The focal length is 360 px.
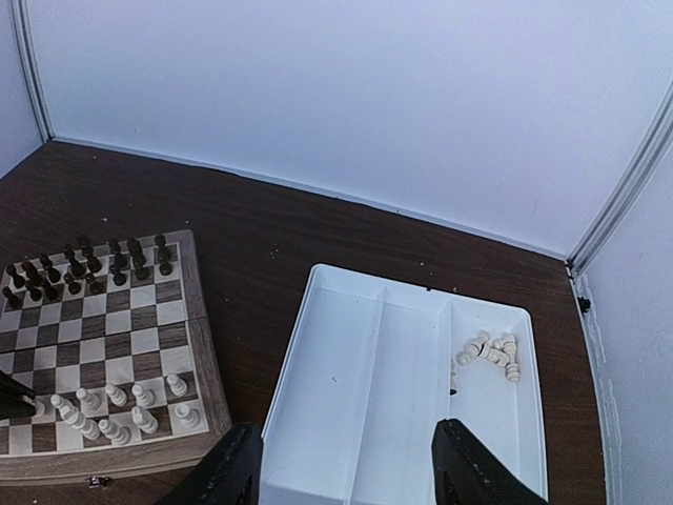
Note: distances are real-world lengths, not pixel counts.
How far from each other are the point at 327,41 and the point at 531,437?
546 mm

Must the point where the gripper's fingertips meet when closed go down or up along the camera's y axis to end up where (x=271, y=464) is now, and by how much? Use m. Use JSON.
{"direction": "down", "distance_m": 0.139}

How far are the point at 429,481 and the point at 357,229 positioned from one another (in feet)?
1.148

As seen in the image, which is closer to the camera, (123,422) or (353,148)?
(123,422)

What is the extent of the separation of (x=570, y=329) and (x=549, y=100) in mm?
333

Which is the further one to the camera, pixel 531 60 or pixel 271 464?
pixel 531 60

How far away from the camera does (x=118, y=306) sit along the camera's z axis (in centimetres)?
33.9

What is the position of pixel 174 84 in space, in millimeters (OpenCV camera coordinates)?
(-285, -280, 516)

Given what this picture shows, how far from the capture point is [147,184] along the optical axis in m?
0.529

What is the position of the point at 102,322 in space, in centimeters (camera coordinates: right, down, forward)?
(-25.8, 7.9, 32.1)

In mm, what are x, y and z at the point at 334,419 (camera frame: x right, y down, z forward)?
(-7, 164, 320)

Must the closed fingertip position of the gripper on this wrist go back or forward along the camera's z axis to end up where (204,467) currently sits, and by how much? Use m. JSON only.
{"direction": "back", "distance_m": 0.026}

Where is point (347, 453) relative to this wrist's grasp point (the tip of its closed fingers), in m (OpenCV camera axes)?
(0.004, 0.136, 0.204)

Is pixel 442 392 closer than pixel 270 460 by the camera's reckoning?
No

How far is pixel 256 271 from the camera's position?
1.436 feet

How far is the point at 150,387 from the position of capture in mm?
287

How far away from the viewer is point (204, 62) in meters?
0.484

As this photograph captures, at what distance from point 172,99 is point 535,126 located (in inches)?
23.22

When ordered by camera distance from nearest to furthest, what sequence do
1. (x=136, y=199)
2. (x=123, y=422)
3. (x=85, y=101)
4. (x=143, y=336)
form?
(x=123, y=422)
(x=143, y=336)
(x=136, y=199)
(x=85, y=101)

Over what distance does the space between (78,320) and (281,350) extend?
0.234 meters

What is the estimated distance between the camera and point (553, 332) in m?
0.434

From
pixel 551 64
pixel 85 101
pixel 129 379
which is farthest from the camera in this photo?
pixel 85 101

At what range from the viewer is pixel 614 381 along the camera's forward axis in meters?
0.399

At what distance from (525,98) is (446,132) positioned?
129 mm

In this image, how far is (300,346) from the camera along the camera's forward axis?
0.371 metres

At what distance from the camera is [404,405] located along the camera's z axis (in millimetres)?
338

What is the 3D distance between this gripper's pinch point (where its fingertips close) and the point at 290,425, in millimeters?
248
